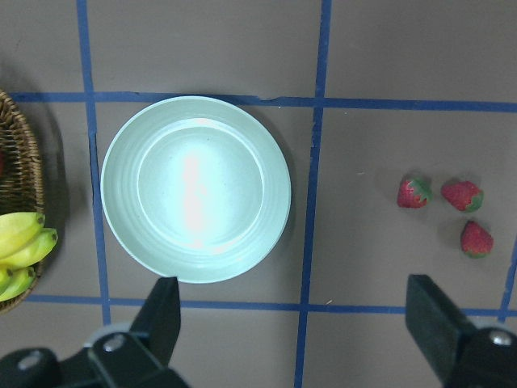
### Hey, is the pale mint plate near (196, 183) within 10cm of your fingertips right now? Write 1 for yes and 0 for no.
0

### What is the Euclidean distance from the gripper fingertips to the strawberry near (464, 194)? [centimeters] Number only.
29.8

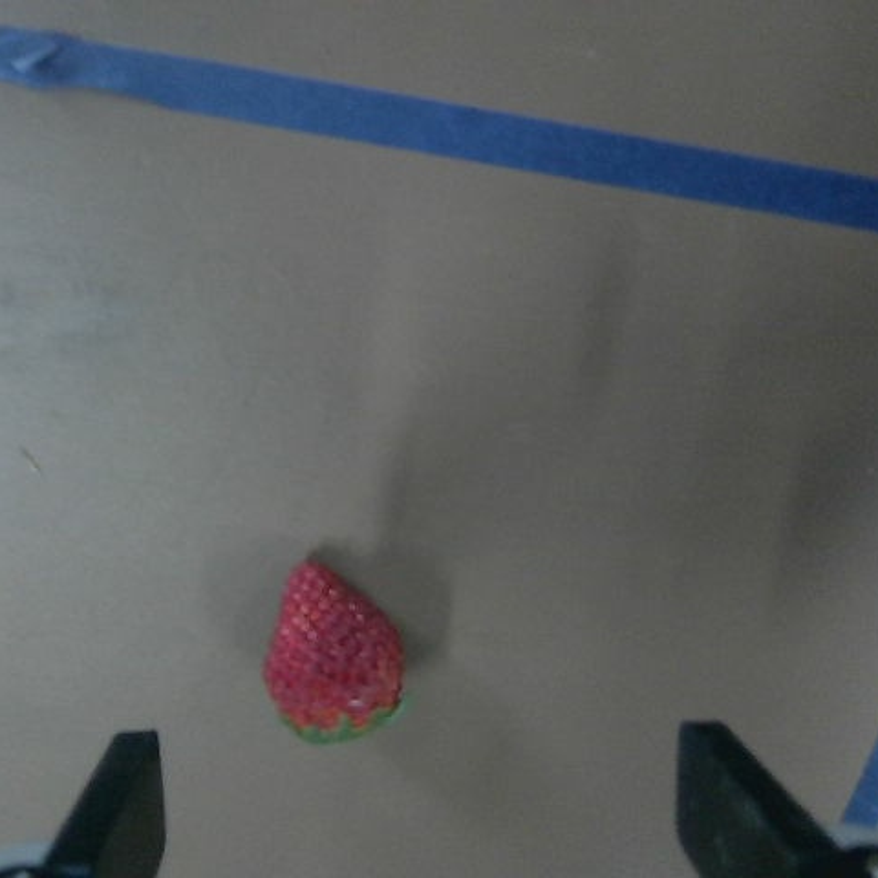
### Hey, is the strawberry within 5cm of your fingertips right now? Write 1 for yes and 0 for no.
1

